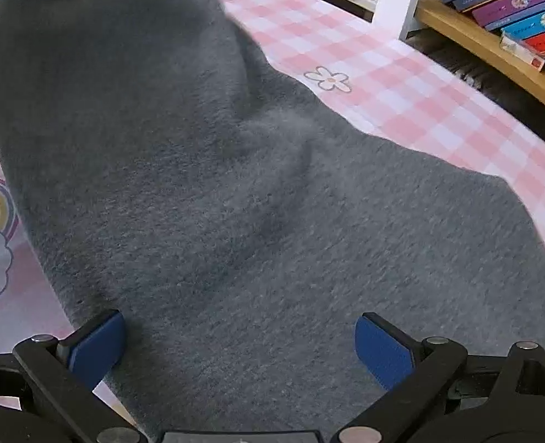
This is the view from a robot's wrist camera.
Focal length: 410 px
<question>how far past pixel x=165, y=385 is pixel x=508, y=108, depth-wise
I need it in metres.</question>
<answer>approx. 0.295 m</answer>
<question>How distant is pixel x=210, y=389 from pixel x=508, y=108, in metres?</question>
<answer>approx. 0.465 m</answer>
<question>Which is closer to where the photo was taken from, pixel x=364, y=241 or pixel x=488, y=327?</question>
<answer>pixel x=488, y=327</answer>
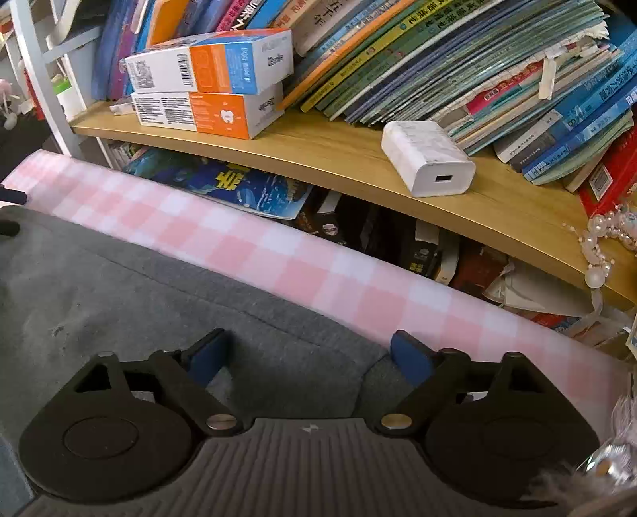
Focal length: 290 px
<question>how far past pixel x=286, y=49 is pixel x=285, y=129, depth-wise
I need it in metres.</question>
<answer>approx. 0.039 m</answer>
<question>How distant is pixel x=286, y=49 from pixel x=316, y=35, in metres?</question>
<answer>approx. 0.026 m</answer>
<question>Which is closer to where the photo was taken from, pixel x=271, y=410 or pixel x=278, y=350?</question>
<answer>pixel x=271, y=410</answer>
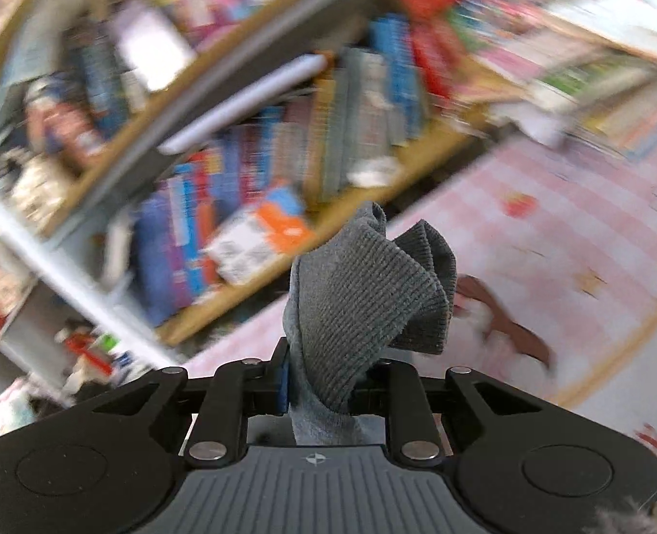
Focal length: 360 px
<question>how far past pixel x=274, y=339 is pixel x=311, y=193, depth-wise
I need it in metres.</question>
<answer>approx. 0.072 m</answer>
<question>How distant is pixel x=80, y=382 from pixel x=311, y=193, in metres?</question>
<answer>approx. 0.663 m</answer>
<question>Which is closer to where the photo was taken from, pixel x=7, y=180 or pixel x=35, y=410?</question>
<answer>pixel x=7, y=180</answer>
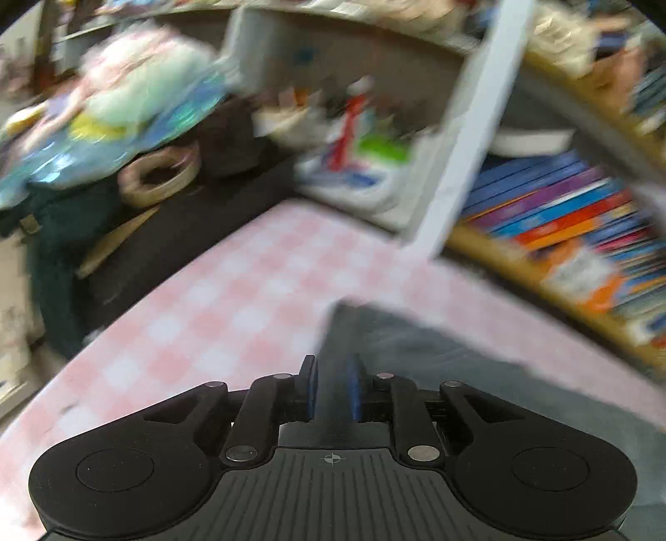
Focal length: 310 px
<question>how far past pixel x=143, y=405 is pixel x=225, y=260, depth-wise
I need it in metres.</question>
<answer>approx. 0.119 m</answer>
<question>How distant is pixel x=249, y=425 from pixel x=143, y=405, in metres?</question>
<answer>approx. 0.133 m</answer>
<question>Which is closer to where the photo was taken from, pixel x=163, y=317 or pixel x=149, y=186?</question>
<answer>pixel x=163, y=317</answer>
